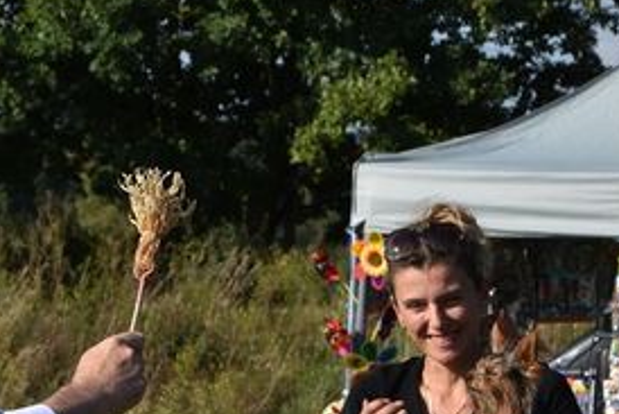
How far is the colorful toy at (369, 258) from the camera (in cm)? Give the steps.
Edges: (372, 232), (377, 290)
Actual size ~ 26.4 cm
Apparent size = sqrt((377 - 372)**2 + (290 - 232)**2) = 58 px
Focal length ~ 2180 px
Distance = focal length * actual size / apparent size = 2180 * 26.4 / 58 = 992.3 cm
